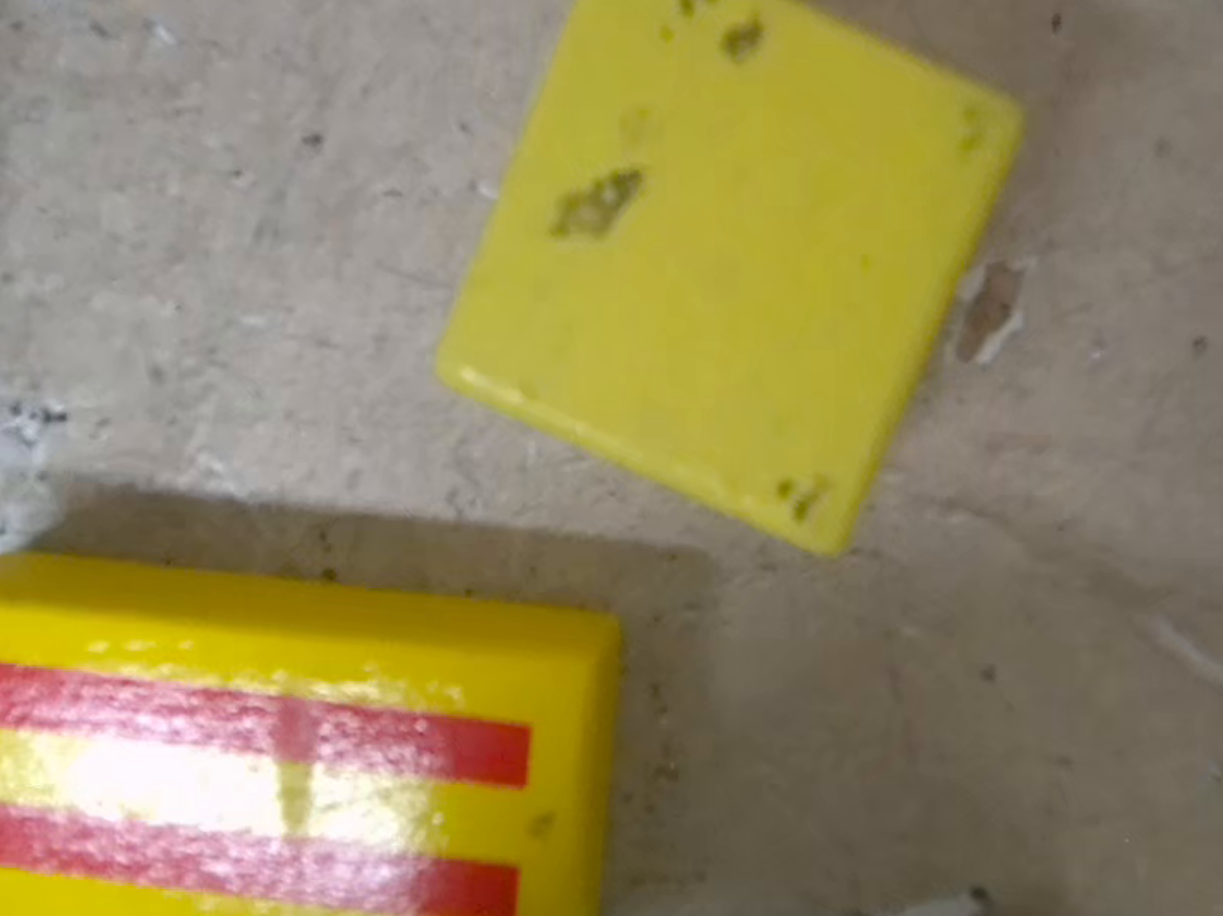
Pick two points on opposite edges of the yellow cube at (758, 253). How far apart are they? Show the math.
True size ≈ 2.9 cm
Edge pixels: (518, 150), (937, 330)
Apparent size = √((937 − 518)² + (330 − 150)²) = 456 px
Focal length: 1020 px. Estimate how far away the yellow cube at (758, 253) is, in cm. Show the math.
Distance from the camera = focal length × true size ÷ apparent size = 1020 × 2.9 ÷ 456 = 6.5 cm
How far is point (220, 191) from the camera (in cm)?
9.3
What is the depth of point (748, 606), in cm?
9.6
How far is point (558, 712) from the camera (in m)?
0.082
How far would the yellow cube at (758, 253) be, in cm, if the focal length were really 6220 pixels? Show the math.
Distance from the camera = focal length × true size ÷ apparent size = 6220 × 2.9 ÷ 456 = 39.6 cm
